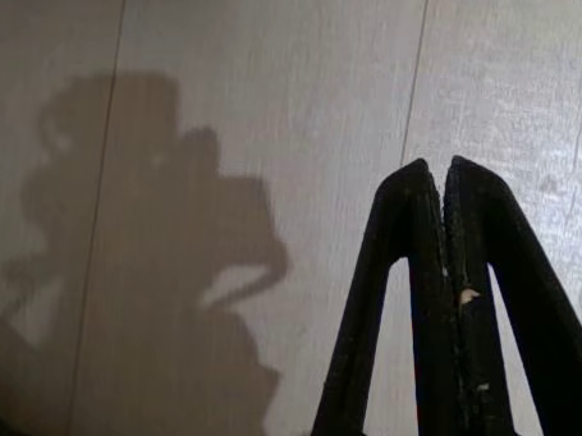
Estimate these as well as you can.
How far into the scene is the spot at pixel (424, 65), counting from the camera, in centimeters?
56.2 cm, roughly.
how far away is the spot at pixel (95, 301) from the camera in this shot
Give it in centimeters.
That's 59.9 cm.
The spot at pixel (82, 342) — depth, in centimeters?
Estimated at 60.3 cm.
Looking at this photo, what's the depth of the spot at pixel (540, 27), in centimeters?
55.1 cm.
